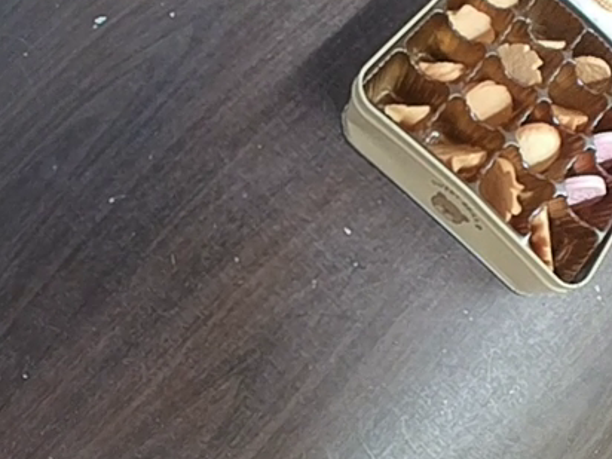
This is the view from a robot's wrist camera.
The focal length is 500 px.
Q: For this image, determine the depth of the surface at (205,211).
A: About 0.310 metres.
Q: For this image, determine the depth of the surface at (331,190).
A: About 0.319 metres.
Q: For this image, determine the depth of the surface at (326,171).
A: About 0.321 metres.
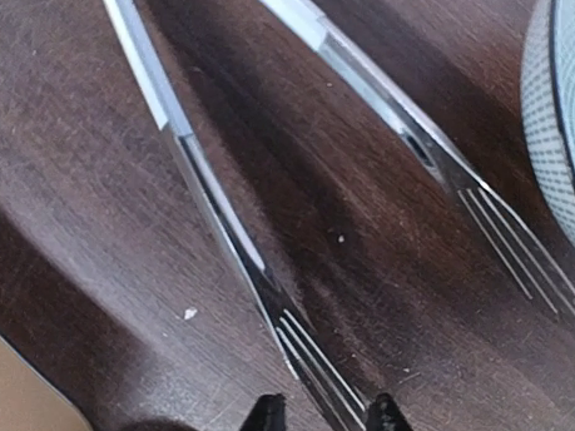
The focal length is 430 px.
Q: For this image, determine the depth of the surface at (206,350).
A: About 0.132 metres.
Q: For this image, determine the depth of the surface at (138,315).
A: About 0.133 metres.
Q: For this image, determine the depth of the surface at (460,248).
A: About 0.127 metres.
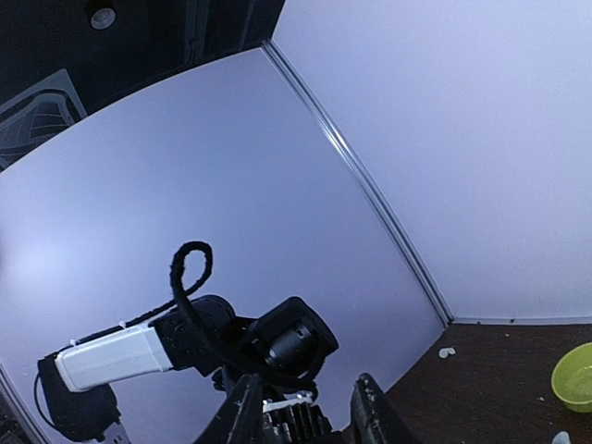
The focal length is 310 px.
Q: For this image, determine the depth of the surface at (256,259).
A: About 0.675 metres.
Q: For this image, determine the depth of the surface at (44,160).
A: About 0.562 metres.
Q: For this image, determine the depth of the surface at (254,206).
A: About 0.701 metres.
